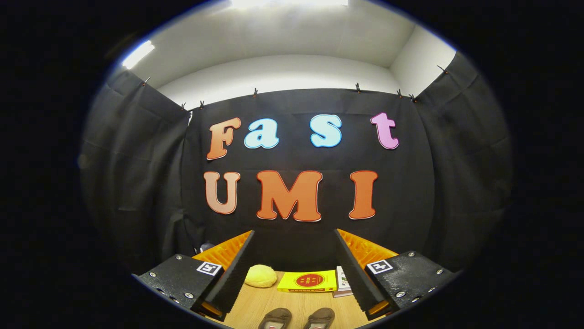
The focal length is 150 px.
How far off is pixel (329,98) from whoever took this picture (m)?
Pixel (329,98) is at a depth of 0.926 m.
How far off is the yellow book at pixel (307,281) from whoever took this picture (m)?
The yellow book at pixel (307,281) is at a depth of 0.505 m.
How far off is pixel (329,183) from whoever took this picture (m)?
Pixel (329,183) is at a depth of 0.796 m.
